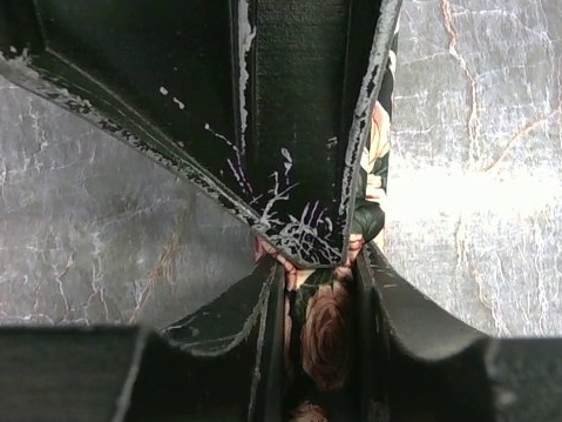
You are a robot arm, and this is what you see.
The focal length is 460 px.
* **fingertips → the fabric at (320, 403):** 1.9 in.
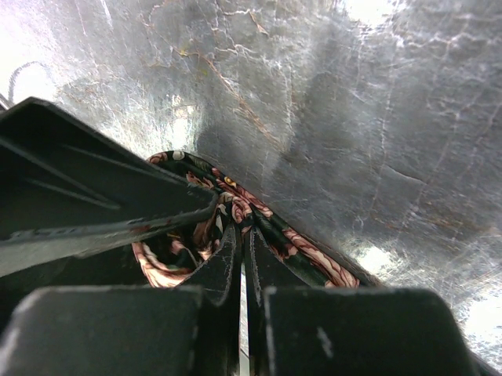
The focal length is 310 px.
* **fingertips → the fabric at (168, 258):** 1.5 in.
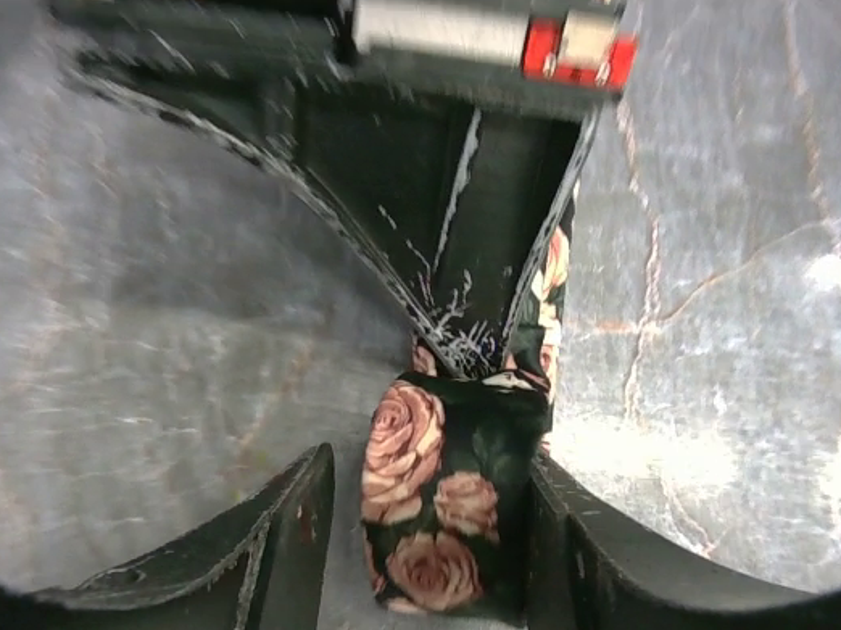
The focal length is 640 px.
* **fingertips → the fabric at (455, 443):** 0.5 in.
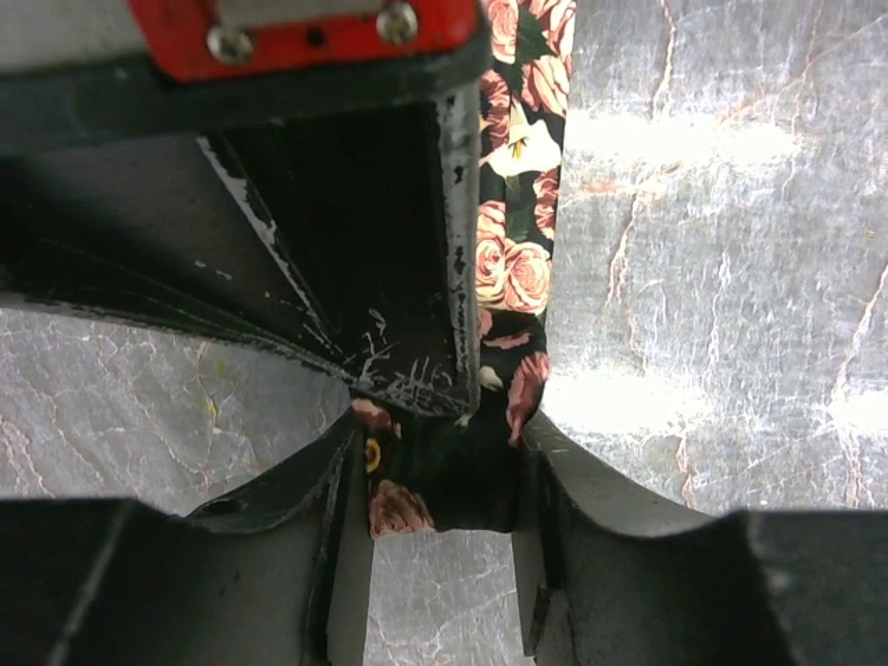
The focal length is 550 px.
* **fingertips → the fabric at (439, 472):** 1.6 in.
